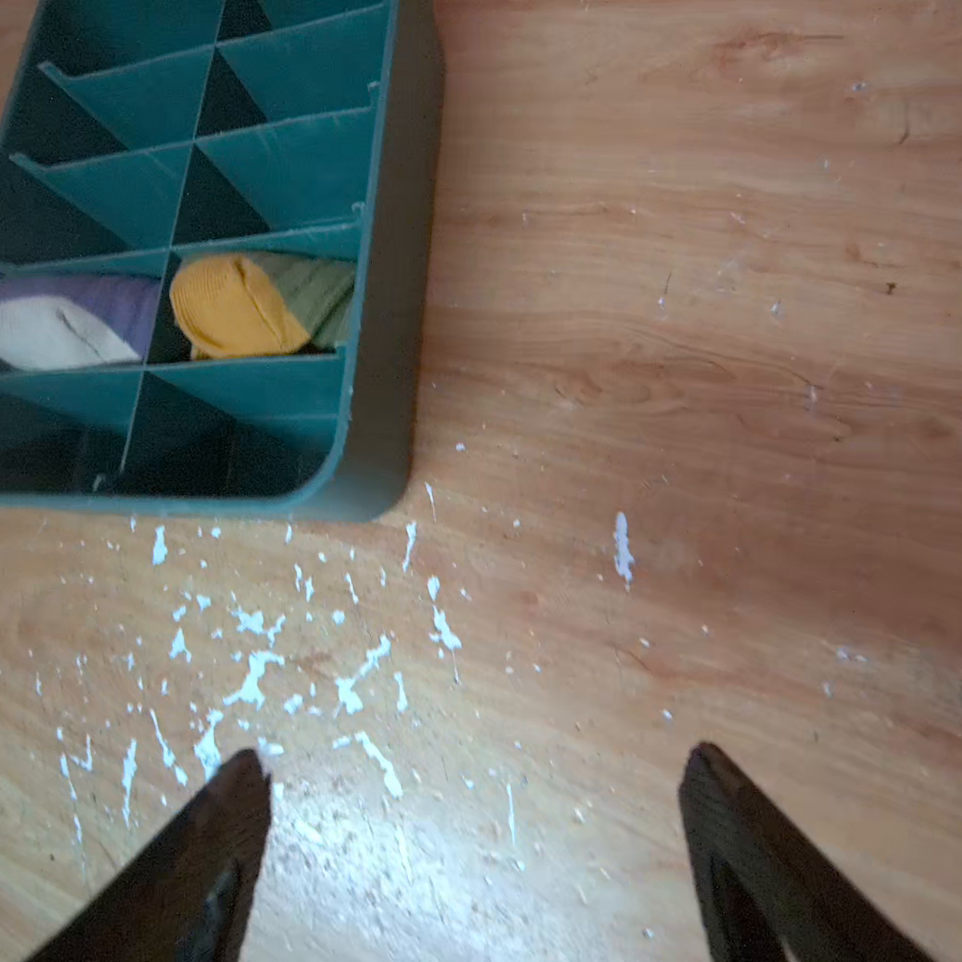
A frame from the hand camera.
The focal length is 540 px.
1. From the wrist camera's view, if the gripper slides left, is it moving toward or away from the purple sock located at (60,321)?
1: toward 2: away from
1
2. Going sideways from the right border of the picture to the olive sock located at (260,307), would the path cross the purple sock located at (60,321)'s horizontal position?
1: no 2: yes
1
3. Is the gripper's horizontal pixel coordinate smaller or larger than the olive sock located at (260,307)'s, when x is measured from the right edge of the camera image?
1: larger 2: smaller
2
